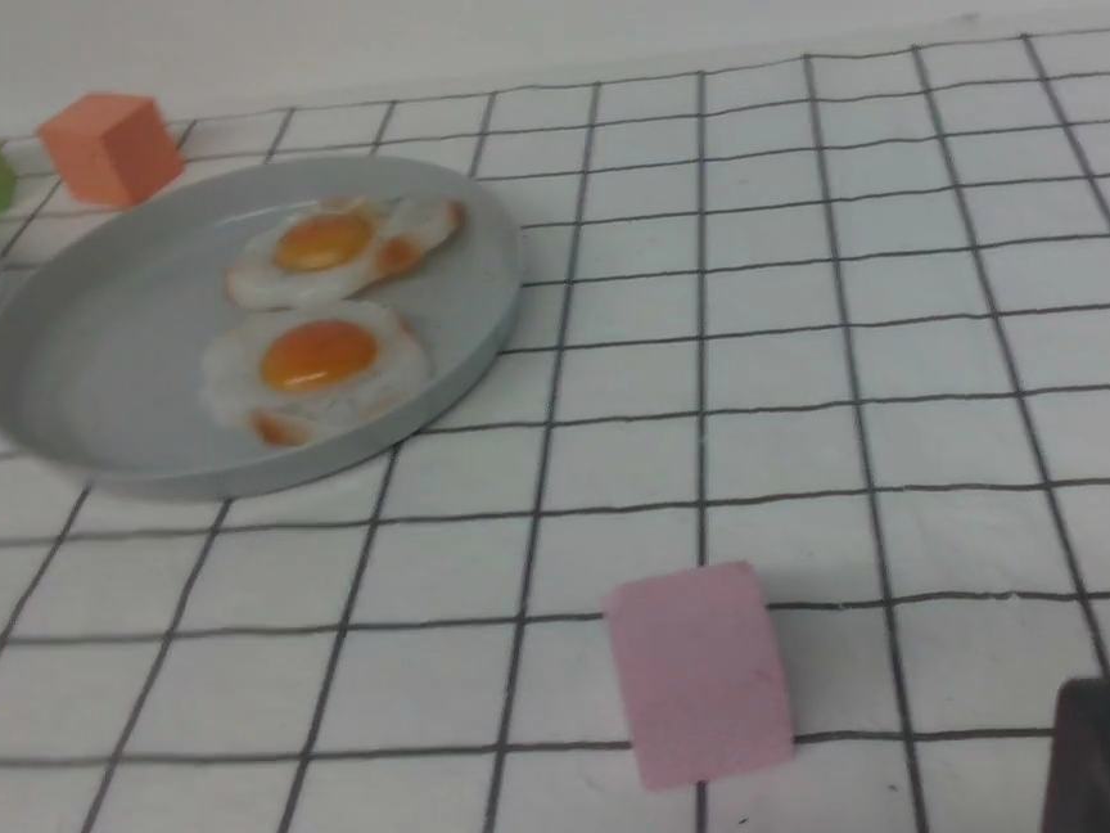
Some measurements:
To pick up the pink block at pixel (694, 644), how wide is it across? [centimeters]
Roughly 3.4 centimeters.
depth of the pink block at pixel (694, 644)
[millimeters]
252 millimeters from the camera.
